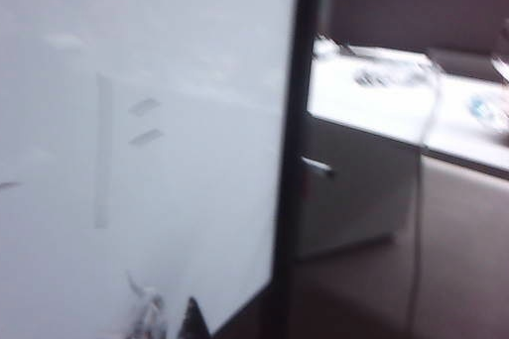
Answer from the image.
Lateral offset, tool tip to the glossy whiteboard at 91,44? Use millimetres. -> left by 80 millimetres
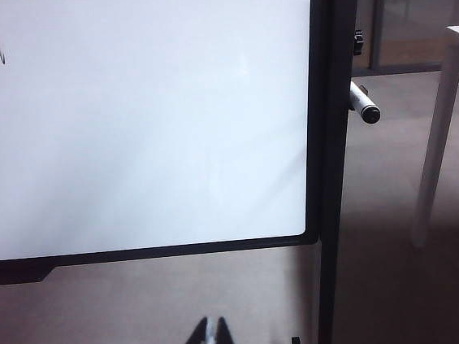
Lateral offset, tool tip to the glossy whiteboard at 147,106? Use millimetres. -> left by 96 millimetres
